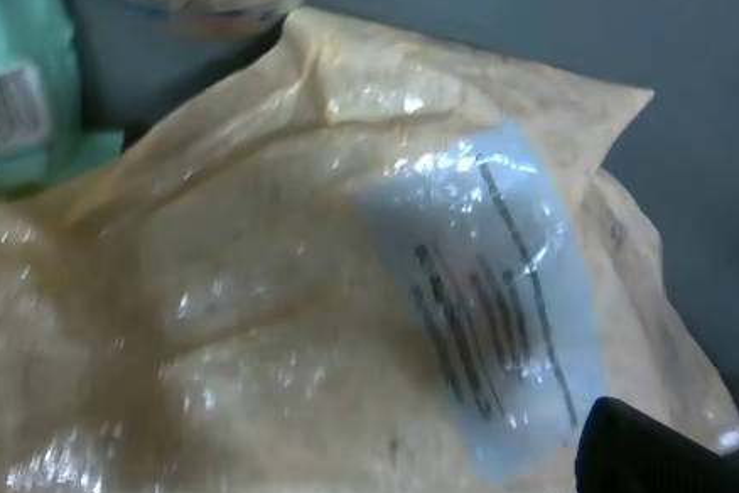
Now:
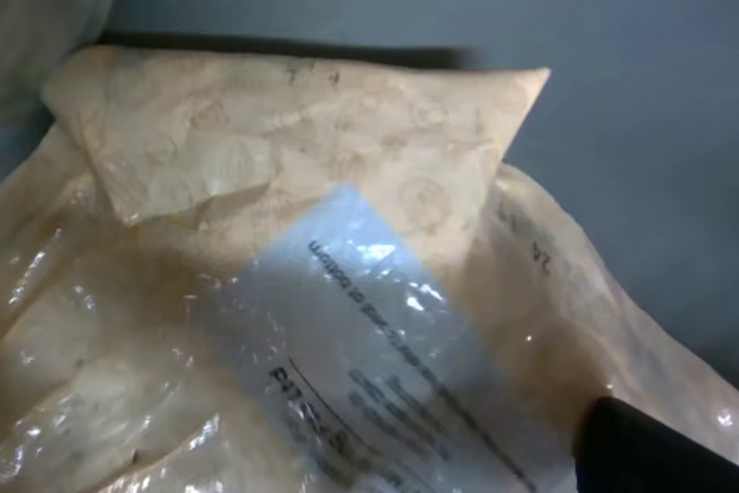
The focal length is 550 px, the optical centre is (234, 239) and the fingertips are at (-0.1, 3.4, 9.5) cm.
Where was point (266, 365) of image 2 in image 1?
[413, 240]
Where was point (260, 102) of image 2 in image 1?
[454, 57]
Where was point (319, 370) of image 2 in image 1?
[453, 250]
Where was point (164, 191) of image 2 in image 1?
[371, 101]
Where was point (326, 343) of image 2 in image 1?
[465, 229]
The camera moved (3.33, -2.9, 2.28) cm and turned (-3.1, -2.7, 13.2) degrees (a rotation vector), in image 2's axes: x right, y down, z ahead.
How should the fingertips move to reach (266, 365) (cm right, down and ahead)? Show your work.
Match in image 1: (413, 240)
Lens distortion: small
With the camera's turn undone = (413, 240) rotated by (3.1, 2.7, -13.2) degrees = (435, 165)
Parallax in y = 165 - 365 = -200 px
Pixels from centre = 165 - 239 = -74 px
Depth = (focal length * move down - pixels from centre * move ahead) / parallax = (550 * (-2.9) - (-74) * 2.28) / (-200) = (-1595 - (-168.72)) / (-200) = -1426.28 / (-200) = 7.1 cm
Right of the camera = (x - centre x) * depth / focal length = (266 - 234) * 7.1 / 550 = 0.4 cm
Down from the camera = (y - centre y) * depth / focal length = (365 - 239) * 7.1 / 550 = 1.6 cm
Offset = (right, down, depth) - fingertips = (0.4, 1.6, 7.1) - (-0.1, 3.4, 9.5) = (0.5, -1.8, -2.4) cm
Between the fingers? no
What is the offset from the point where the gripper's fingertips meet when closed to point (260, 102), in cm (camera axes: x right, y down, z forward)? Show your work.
Match in image 1: (454, 57)
Lens distortion: small
With the camera's turn undone = (454, 57) rotated by (3.1, 2.7, -13.2) degrees = (436, -31)
Parallax in x = 436 - 260 = 176 px
Pixels from centre = 436 - 234 = 202 px
Depth = (focal length * move right - pixels from centre * move ahead) / parallax = (550 * 3.33 - 202 * 2.28) / 176 = (1831.5 - 460.56) / 176 = 1370.94 / 176 = 7.8 cm
Right of the camera = (x - centre x) * depth / focal length = (260 - 234) * 7.8 / 550 = 0.4 cm
Down from the camera = (y - centre y) * depth / focal length = (102 - 239) * 7.8 / 550 = -1.9 cm
Offset = (right, down, depth) - fingertips = (0.4, -1.9, 7.8) - (-0.1, 3.4, 9.5) = (0.5, -5.3, -1.7) cm
Between the fingers? no
